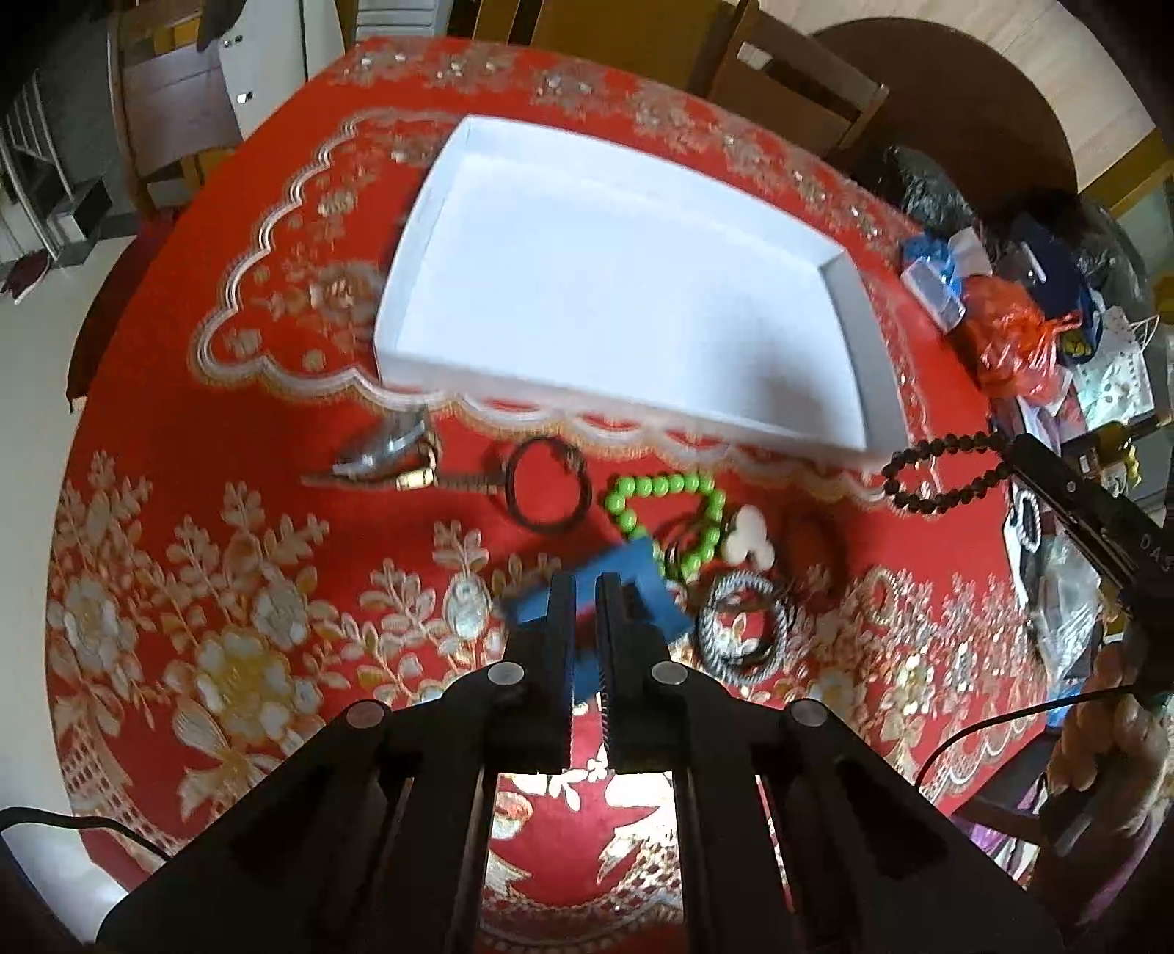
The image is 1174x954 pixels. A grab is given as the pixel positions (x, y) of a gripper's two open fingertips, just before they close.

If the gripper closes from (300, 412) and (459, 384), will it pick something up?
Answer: No

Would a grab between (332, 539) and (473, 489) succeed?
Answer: No

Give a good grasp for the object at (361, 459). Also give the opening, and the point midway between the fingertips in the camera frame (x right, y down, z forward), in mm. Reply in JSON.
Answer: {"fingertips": [[374, 412], [404, 521]], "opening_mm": 51, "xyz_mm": [-81, -6, 179]}

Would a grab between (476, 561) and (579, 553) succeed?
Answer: No

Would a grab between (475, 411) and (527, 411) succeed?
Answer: No

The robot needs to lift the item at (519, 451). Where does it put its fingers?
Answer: [[475, 484], [542, 484]]

